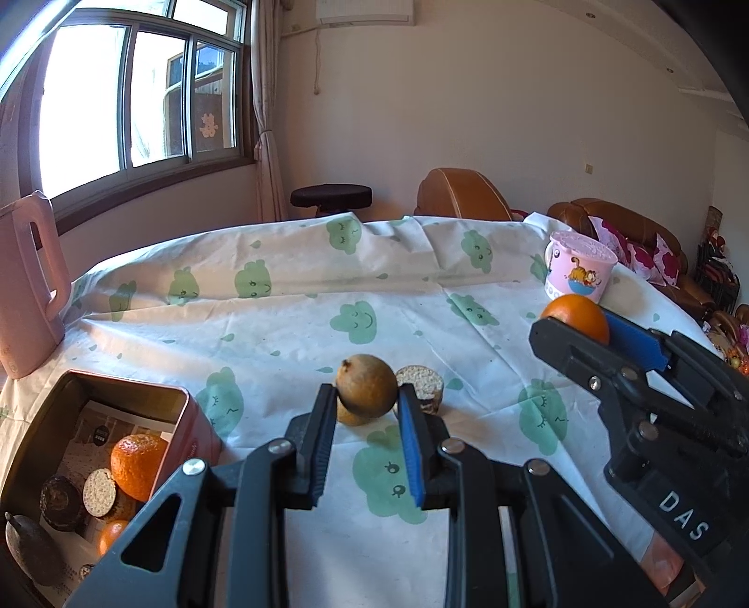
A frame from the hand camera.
Camera distance of the small brown round fruit near (x=365, y=380)? No need to be exact. Tell me briefly. I'd say 0.11 meters.
Does the small brown round fruit near (x=365, y=380) measure less than 0.04 meters from side to side? Answer yes or no. yes
